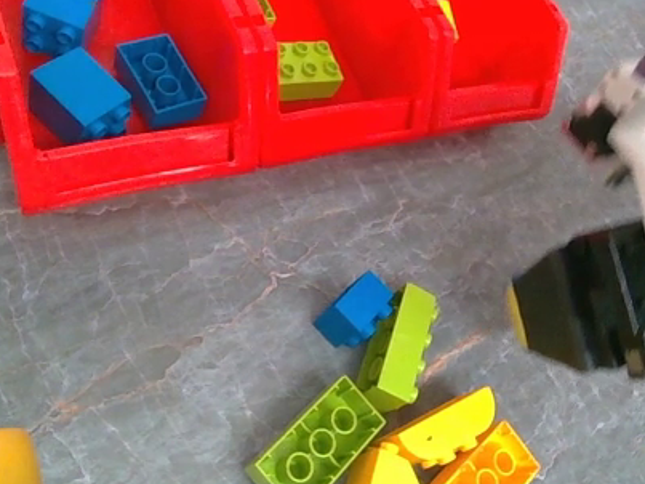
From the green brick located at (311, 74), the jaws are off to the right as seen in the photo.
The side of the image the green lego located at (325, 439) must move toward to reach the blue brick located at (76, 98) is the left.
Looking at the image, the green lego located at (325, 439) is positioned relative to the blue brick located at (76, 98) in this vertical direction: down.
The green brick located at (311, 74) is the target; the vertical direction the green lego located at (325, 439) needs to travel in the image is up.
